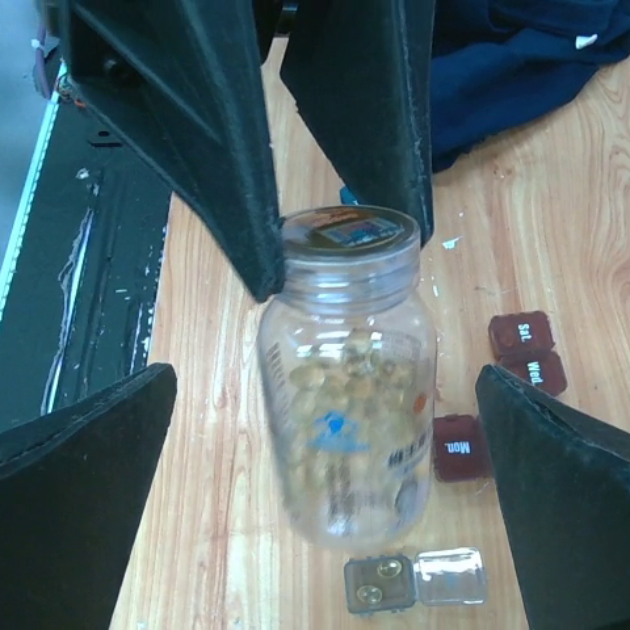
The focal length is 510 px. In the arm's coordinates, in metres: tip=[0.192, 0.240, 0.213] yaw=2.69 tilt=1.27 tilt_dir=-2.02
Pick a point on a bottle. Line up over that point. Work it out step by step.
Bottle: at (345, 340)
Going straight down, the gripper lands at: (324, 379)
Gap right in the image ~ 0.007 m
Gap up in the image ~ 0.001 m
Image right, in the arm's axes = (cos(yaw), sin(yaw)) = (cos(2.69), sin(2.69)) = (-0.900, 0.436)
Image up, in the arm's axes = (-sin(yaw), cos(yaw)) = (-0.436, -0.900)
Move = gap right * image right + gap up * image up = 0.007 * (-0.900, 0.436) + 0.001 * (-0.436, -0.900) = (-0.007, 0.002) m
Target = tip + move = (0.192, 0.240) + (-0.007, 0.002) = (0.185, 0.242) m
Length of the move = sqrt((-0.007)**2 + 0.002**2) = 0.007 m
Already lined up (within 0.02 m)? 0.007 < 0.02, so yes
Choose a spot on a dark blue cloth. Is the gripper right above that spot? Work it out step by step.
Dark blue cloth: at (509, 64)
Going straight down, the gripper lands at: (324, 379)
Gap right in the image ~ 0.131 m
Gap up in the image ~ 0.290 m
Image right, in the arm's axes = (cos(yaw), sin(yaw)) = (cos(2.69), sin(2.69)) = (-0.900, 0.436)
Image up, in the arm's axes = (-sin(yaw), cos(yaw)) = (-0.436, -0.900)
Move = gap right * image right + gap up * image up = 0.131 * (-0.900, 0.436) + 0.290 * (-0.436, -0.900) = (-0.244, -0.204) m
Target = tip + move = (0.192, 0.240) + (-0.244, -0.204) = (-0.052, 0.036) m
Length of the move = sqrt((-0.244)**2 + (-0.204)**2) = 0.318 m
Lined up (within 0.02 m)? 0.318 >= 0.02, so no
